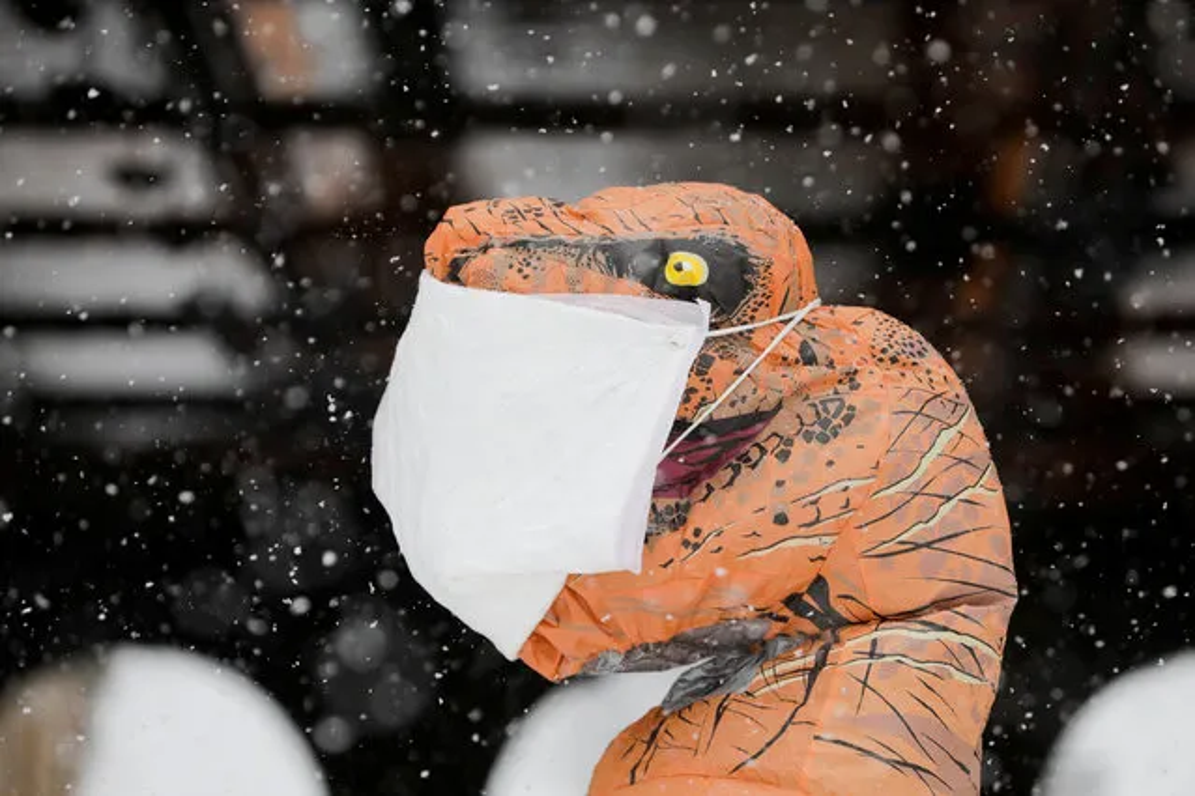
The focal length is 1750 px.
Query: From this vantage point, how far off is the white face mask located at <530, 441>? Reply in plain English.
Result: The camera is separated from the white face mask located at <530, 441> by 1.87 meters.
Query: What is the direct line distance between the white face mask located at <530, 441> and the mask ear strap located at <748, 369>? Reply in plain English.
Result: In the real scene, the white face mask located at <530, 441> and the mask ear strap located at <748, 369> are separated by 0.26 meters, point to point.
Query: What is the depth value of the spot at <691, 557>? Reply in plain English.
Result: The spot at <691, 557> appears at a camera distance of 1.98 meters.
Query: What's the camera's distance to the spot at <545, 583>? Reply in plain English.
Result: Looking through the camera, the spot at <545, 583> is about 1.96 meters away.
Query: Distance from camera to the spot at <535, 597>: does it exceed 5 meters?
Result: no
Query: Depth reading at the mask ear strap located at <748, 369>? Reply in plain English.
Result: The mask ear strap located at <748, 369> appears at a camera distance of 1.94 meters.
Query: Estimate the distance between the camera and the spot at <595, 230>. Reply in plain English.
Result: The spot at <595, 230> has a depth from the camera of 1.94 meters.
